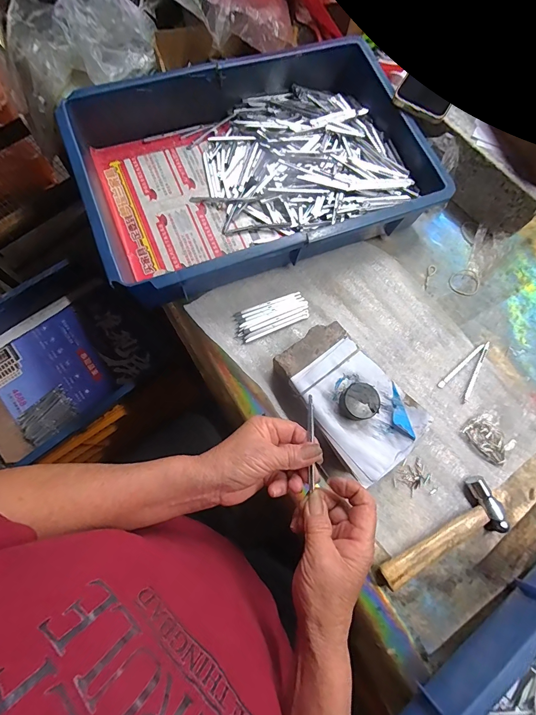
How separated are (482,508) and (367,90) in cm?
56.2

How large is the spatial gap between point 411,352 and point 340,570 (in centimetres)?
27.7

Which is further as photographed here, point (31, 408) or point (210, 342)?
point (31, 408)

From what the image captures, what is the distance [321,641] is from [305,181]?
1.614 feet

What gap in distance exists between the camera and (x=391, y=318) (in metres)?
0.446

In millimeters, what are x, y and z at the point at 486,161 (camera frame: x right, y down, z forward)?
(279, -251, 436)

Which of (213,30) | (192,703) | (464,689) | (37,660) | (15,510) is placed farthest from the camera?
(213,30)

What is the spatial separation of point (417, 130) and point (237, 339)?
0.351 m

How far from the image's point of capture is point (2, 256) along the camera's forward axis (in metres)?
0.899

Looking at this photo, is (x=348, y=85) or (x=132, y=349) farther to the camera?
(x=132, y=349)

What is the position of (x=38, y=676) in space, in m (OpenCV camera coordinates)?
(-0.106, 0.147, 0.157)

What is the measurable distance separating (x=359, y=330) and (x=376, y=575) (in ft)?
0.915

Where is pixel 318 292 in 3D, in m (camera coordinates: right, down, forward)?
(0.066, -0.086, 0.449)

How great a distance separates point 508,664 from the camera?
11.46 inches

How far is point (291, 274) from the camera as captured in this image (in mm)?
453

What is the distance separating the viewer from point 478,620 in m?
0.357

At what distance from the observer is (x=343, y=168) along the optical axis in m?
0.462

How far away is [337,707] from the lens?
243 millimetres

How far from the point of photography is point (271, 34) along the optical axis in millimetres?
468

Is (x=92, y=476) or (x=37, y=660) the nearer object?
(x=37, y=660)

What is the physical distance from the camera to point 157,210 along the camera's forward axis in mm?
458

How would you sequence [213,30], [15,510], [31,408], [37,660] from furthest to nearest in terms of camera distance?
[31,408] > [213,30] > [15,510] > [37,660]

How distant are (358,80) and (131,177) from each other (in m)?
0.346
